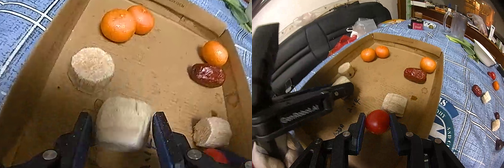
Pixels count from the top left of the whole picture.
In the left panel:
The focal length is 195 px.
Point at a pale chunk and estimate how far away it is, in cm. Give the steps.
Location: (123, 122)
Edges: (95, 119), (150, 129)
Apparent span = √((150 − 95)² + (129 − 119)²) = 56 px
Physical span ≈ 3.3 cm
Depth = focal length × physical span / apparent span = 195 × 3.3 / 56 = 11.5 cm
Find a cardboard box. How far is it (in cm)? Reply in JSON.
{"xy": [66, 31], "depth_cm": 16.3}
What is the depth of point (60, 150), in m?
0.081
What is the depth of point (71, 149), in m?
0.082
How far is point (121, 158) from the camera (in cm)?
12.4
